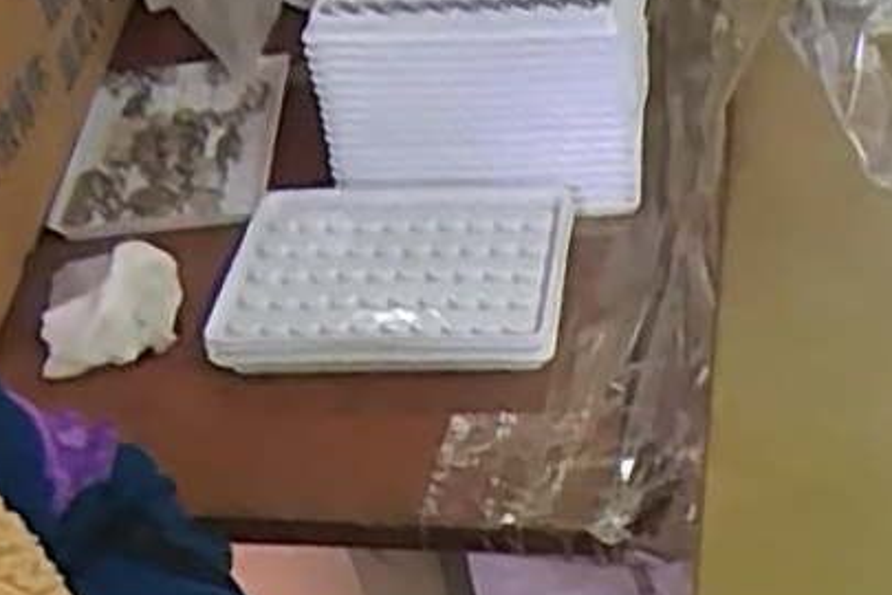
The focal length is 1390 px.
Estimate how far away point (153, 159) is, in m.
0.63
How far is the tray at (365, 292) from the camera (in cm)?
54.6
